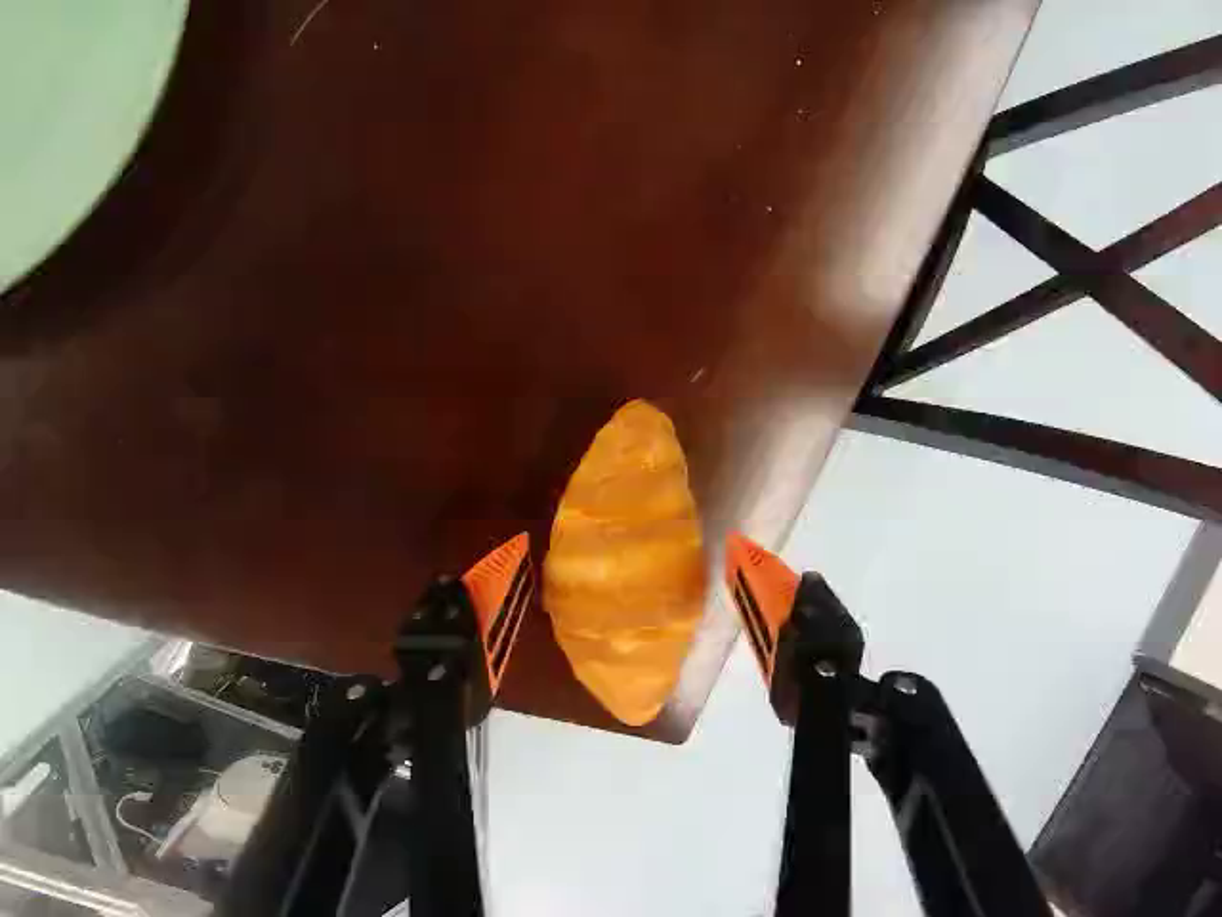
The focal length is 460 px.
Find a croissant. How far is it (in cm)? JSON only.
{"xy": [625, 554], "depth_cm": 16.5}
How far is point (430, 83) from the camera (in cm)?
15.5
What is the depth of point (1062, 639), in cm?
149.3
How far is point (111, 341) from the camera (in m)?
0.146
